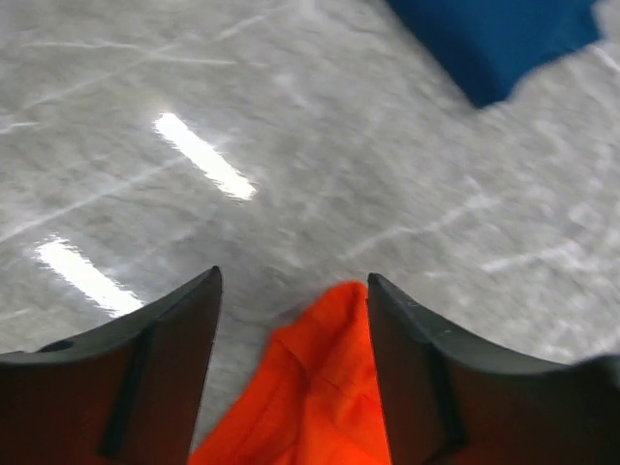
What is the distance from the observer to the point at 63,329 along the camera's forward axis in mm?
188

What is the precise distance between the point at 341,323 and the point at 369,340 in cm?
1.8

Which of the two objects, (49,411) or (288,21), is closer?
(49,411)

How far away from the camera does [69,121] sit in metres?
0.18

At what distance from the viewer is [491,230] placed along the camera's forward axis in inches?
10.04

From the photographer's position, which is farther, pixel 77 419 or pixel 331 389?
pixel 331 389

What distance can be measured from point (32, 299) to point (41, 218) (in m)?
0.04

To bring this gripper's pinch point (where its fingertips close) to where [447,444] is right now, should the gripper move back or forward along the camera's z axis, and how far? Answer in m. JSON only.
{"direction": "back", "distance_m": 0.081}

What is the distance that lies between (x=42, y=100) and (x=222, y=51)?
0.09 meters

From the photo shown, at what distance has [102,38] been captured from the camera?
185mm

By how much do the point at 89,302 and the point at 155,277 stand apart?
3.4cm

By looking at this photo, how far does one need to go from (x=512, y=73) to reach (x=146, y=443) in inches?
9.29

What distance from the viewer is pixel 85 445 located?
0.07 meters

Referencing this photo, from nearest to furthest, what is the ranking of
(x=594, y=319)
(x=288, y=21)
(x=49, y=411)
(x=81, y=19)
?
(x=49, y=411), (x=81, y=19), (x=288, y=21), (x=594, y=319)

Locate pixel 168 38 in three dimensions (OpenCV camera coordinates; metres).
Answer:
(-0.072, -0.101, 0.193)

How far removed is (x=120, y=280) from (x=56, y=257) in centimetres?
3.1

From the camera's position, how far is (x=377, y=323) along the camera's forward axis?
128 millimetres

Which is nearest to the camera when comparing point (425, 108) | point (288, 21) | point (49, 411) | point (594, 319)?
point (49, 411)

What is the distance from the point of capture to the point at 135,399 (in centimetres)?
7.8

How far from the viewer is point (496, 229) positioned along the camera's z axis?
0.26 m

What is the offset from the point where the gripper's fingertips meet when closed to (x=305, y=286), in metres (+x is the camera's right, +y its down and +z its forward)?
(0.004, 0.012, 0.072)

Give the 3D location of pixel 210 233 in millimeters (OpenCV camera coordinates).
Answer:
(-53, -1, 205)

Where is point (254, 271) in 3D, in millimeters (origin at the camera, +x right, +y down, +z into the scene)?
(-30, 21, 212)

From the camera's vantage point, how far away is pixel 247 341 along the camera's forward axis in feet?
0.70

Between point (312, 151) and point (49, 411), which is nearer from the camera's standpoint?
point (49, 411)

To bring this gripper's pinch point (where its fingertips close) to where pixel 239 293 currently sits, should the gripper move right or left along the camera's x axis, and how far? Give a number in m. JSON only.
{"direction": "left", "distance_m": 0.032}

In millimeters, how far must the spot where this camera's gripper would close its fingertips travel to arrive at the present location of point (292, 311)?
76
